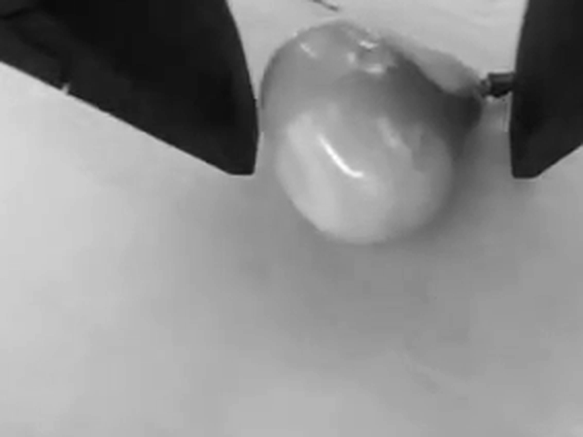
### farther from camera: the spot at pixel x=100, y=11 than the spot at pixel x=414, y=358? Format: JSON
{"value": false}

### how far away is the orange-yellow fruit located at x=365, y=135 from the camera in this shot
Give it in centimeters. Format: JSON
{"value_cm": 9.0}

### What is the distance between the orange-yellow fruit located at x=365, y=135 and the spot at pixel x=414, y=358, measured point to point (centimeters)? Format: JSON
{"value_cm": 3.6}

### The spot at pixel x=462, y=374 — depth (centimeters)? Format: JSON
{"value_cm": 9.8}

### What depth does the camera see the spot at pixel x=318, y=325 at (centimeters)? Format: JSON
{"value_cm": 10.9}

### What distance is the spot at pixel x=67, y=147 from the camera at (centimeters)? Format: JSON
{"value_cm": 13.5}

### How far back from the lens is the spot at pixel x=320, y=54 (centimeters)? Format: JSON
{"value_cm": 9.3}

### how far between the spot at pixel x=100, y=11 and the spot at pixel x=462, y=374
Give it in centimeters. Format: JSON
{"value_cm": 6.7}

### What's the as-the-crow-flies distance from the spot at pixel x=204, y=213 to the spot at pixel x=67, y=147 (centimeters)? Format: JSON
{"value_cm": 3.1}

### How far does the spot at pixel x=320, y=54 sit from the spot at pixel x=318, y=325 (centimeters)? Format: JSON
{"value_cm": 4.2}

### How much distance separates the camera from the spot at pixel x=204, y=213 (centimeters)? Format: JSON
{"value_cm": 12.2}

